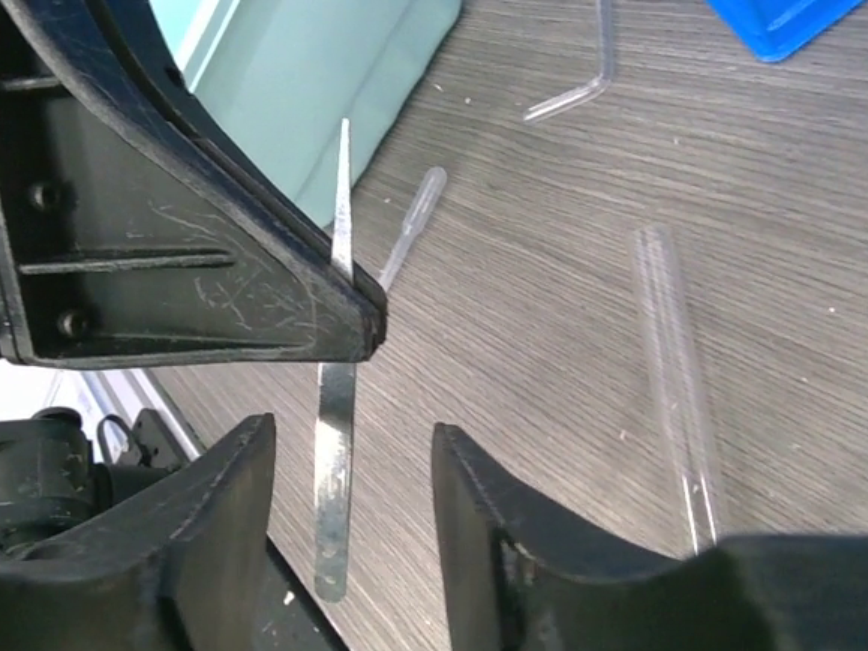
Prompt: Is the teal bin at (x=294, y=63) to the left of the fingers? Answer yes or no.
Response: Yes.

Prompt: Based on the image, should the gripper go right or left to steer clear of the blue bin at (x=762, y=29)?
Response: Left.

